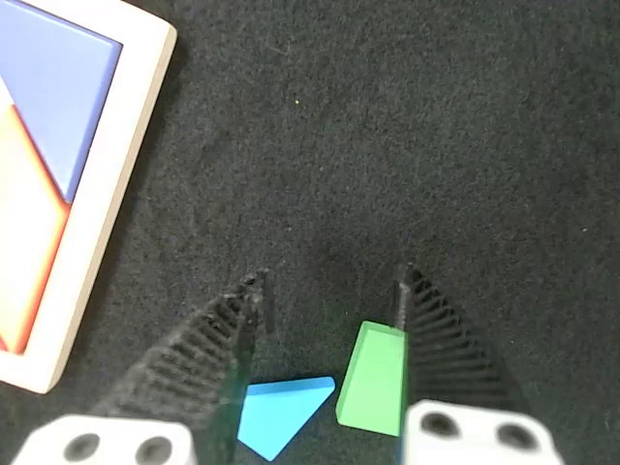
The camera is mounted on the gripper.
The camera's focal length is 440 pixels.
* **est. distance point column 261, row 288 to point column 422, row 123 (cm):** 7
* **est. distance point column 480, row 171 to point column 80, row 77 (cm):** 12
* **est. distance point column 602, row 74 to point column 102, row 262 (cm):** 17
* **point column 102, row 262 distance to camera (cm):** 14
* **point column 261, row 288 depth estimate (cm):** 12
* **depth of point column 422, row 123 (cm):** 14
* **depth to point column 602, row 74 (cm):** 14
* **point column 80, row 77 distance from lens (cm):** 13
